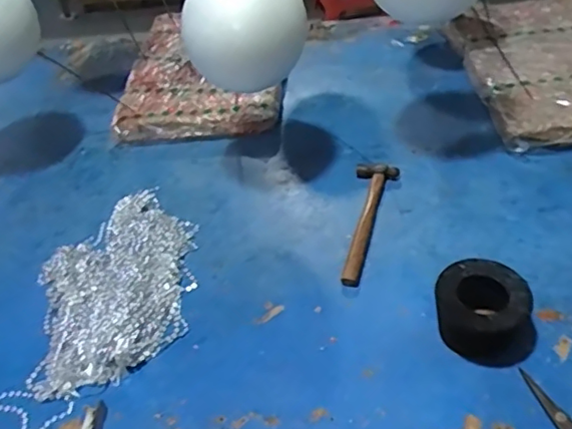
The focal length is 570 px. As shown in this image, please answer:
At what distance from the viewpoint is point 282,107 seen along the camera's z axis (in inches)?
49.72

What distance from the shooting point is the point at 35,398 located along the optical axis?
2.596ft

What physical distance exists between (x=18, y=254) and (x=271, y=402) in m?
0.632

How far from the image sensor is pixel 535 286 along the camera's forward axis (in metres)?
0.831

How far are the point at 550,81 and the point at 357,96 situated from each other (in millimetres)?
388

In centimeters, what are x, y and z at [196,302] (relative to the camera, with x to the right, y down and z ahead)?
(-14.1, 13.8, 89.5)

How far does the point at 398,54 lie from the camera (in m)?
1.415

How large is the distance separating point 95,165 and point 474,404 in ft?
2.946

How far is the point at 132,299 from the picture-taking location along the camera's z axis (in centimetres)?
88.0

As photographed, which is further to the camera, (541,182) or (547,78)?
(547,78)

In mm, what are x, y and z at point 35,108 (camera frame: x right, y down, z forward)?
(-703, -296, 1600)

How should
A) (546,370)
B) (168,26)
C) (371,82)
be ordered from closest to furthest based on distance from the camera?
(546,370) → (371,82) → (168,26)

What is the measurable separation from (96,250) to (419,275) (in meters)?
0.551

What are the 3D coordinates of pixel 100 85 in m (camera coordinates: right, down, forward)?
(-0.527, -0.365, 1.626)

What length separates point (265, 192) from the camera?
1.079m

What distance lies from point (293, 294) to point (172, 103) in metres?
0.617

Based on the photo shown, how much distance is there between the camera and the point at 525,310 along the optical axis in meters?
0.726

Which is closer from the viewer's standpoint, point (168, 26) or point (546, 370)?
point (546, 370)

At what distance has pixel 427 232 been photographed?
0.950m

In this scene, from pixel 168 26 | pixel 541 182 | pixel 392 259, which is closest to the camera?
pixel 392 259

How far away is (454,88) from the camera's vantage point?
1.255 meters

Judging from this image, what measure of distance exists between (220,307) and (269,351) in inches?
4.65

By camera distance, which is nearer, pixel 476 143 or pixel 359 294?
pixel 359 294
